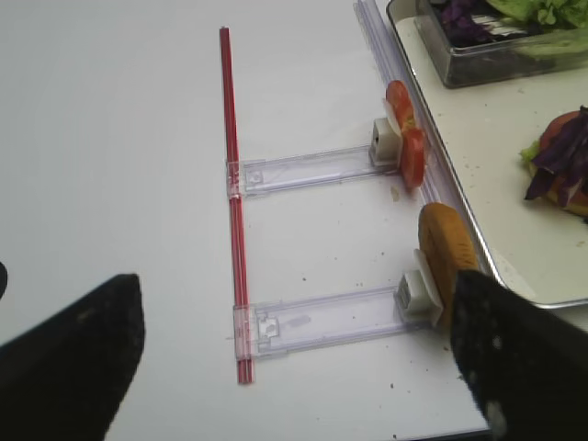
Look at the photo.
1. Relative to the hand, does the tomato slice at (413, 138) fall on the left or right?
Right
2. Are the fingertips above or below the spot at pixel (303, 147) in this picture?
Below
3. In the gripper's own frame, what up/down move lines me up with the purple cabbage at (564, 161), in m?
0.028 m down
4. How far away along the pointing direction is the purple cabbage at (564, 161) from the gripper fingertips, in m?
About 0.223 m
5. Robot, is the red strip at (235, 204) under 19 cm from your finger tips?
No
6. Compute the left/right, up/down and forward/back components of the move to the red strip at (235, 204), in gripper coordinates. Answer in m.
0.050 m left, 0.079 m down, 0.264 m forward
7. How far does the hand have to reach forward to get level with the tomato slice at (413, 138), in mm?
About 237 mm
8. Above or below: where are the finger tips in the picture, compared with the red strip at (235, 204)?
Below
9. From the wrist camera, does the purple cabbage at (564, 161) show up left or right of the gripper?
Right
